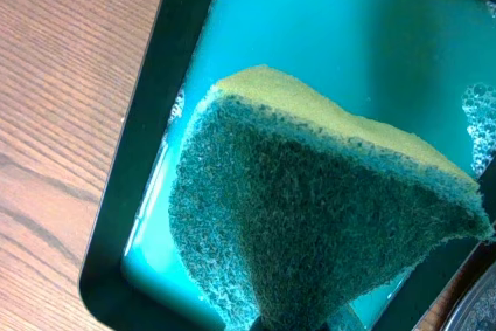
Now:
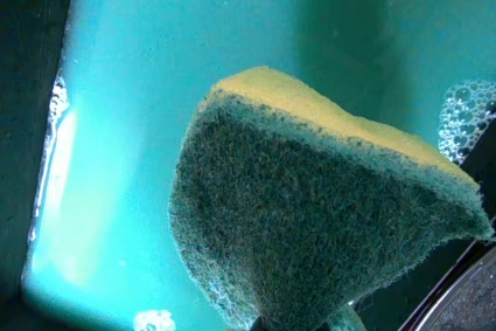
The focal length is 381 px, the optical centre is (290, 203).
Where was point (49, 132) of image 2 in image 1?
[166, 131]
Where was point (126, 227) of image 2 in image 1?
hidden
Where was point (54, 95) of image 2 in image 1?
[176, 102]
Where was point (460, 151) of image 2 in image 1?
[488, 154]
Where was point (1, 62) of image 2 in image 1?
[152, 73]
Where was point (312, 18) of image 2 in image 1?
[369, 49]
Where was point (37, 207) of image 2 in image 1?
[147, 191]
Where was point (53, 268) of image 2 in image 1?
[148, 244]
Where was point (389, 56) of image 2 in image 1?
[428, 77]
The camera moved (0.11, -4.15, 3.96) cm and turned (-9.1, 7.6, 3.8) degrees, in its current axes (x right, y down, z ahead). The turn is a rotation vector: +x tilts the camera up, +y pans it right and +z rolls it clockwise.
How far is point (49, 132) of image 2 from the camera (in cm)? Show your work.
Match in image 1: (166, 131)
Lens distortion: small
With the camera's turn undone = (166, 131) rotated by (9.1, -7.6, -3.8) degrees = (93, 71)
Parallax in y = 71 − 132 = -61 px
Pixels from centre = 71 − 203 = -132 px
Depth = (focal length × move down − pixels from centre × move ahead) ÷ parallax = (381 × (-4.15) − (-132) × 3.96) ÷ (-61) = (-1581.15 − (-522.72)) ÷ (-61) = -1058.43 ÷ (-61) = 17.4 cm
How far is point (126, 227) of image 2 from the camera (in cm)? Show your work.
Match in image 1: hidden, so can't triangulate
Depth by eye ≈ 19.7 cm
